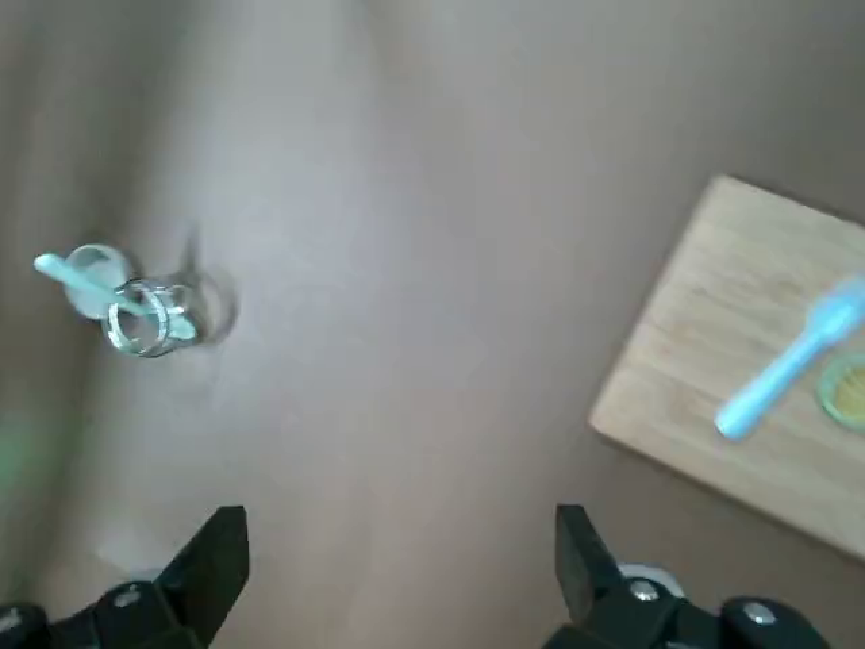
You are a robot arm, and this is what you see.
How far is the cutting board at (758, 256) displaced sideways from the gripper fingers? Use inches.

right by 10.7 inches

What's the vertical misalignment between the gripper heading and the cutting board at (758, 256), seen in the wrist cam? Use inches.

up by 3.2 inches

How far into the scene is the cutting board at (758, 256), counting from the camera? Use inches.

16.7 inches

